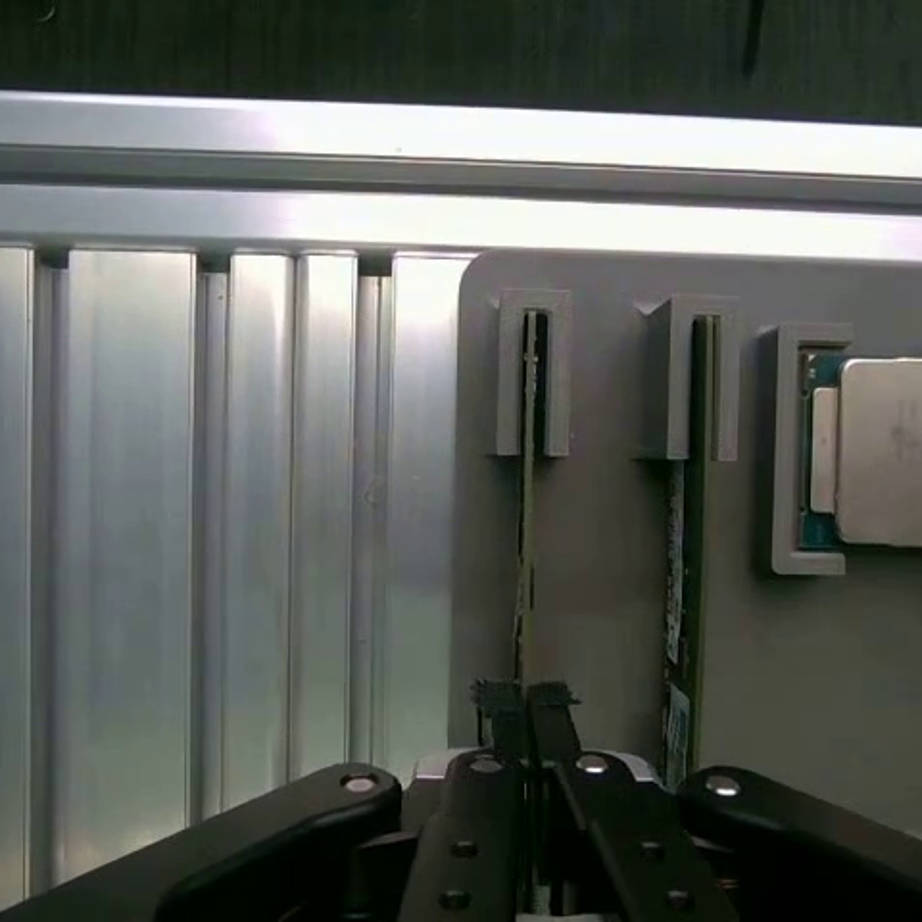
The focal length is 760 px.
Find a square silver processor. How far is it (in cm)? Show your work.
Position in the image: (919, 452)
Edges: (919, 358), (919, 546)
Span in the image = 546 − 358 = 188 px
Physical span ≈ 4.3 cm
Depth = focal length × physical span / span in the image = 760 × 4.3 / 188 = 17.4 cm
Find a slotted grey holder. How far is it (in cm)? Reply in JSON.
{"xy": [788, 494], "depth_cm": 17.4}
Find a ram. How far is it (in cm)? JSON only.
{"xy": [527, 481], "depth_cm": 16.0}
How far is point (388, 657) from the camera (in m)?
0.188
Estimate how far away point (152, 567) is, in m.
0.187
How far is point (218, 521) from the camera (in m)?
0.188
